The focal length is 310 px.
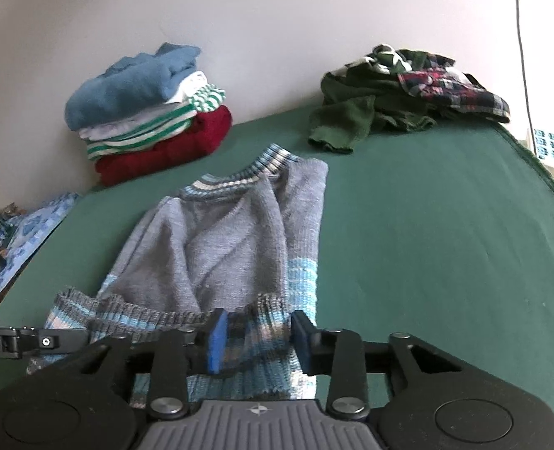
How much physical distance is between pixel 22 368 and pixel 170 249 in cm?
23.4

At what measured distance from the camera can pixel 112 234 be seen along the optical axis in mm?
393

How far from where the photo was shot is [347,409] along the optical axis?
53 mm

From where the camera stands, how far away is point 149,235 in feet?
1.026

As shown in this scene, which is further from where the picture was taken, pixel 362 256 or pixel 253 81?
pixel 253 81

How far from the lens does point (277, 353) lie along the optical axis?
0.121 metres

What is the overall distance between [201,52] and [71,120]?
10.96 inches

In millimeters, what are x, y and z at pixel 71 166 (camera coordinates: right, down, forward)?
(-583, -176, 721)

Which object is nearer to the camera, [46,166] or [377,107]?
[377,107]

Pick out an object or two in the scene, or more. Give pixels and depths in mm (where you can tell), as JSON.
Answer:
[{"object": "grey-blue knit sweater", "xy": [227, 240], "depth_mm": 256}, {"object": "hem", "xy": [255, 336]}]

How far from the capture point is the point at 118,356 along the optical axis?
6.9cm

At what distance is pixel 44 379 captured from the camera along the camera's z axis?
49 mm

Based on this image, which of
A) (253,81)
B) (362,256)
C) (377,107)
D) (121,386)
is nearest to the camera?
(121,386)

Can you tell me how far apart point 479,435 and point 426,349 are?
37 millimetres

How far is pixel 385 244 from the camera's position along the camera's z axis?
0.233 m

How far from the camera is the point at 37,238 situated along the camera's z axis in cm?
55.8

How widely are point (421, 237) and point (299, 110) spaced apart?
0.411 meters

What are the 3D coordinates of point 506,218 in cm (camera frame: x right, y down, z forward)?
(19.6, -0.8, 20.8)
